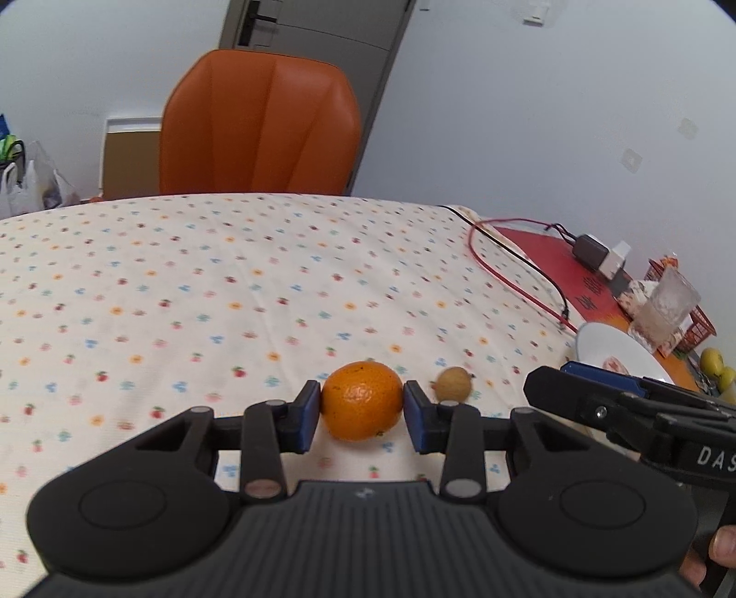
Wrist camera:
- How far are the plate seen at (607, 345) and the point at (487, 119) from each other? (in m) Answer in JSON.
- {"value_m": 1.052}
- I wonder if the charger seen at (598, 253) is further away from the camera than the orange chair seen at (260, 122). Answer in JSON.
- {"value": false}
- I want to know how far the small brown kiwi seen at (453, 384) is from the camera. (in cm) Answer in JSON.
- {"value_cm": 21.1}
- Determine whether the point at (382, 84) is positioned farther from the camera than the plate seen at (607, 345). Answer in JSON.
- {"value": true}
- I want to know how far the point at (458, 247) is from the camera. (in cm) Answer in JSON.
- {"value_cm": 41.4}
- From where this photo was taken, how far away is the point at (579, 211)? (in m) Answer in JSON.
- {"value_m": 0.807}
